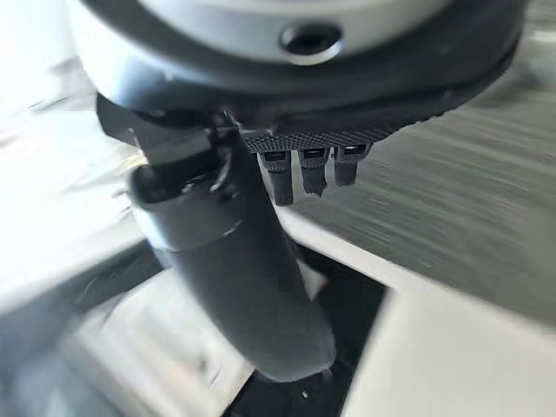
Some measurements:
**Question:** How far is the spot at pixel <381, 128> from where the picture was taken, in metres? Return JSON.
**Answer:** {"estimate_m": 0.064}

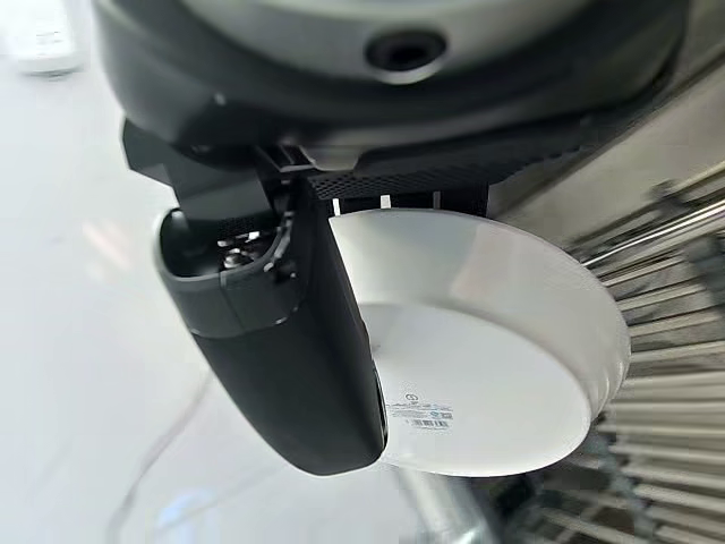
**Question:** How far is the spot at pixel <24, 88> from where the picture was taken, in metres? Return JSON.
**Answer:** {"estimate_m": 0.395}

